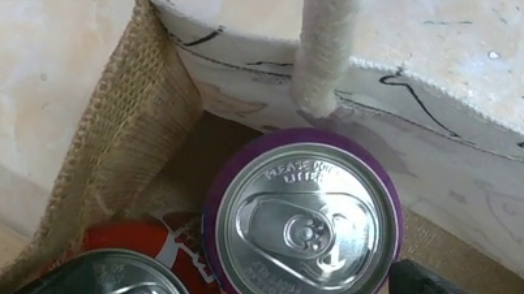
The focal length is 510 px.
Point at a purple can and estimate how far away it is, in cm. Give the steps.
Location: (303, 217)
Edges: (203, 227), (402, 227)
Size in the image = 402 - 203 = 199 px
Physical size ≈ 6.0 cm
Depth = focal length * physical size / size in the image = 510 * 6.0 / 199 = 15.4 cm
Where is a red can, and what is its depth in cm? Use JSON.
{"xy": [167, 237], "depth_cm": 16.7}
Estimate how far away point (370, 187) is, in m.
0.151
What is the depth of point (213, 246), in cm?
15.7
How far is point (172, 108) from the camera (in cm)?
17.3
